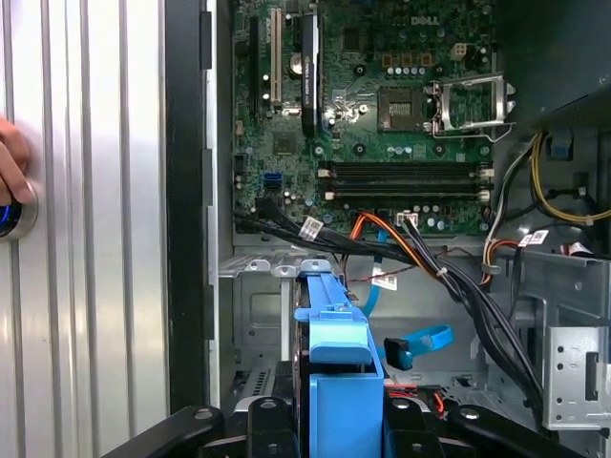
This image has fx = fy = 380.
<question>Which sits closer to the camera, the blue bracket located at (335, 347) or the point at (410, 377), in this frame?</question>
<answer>the blue bracket located at (335, 347)</answer>
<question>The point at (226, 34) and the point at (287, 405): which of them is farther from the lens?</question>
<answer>the point at (226, 34)</answer>
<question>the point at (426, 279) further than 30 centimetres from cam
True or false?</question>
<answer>true</answer>
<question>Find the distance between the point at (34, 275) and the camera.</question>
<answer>39.0 centimetres</answer>
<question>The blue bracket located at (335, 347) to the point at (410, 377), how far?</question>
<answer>30.9 centimetres</answer>
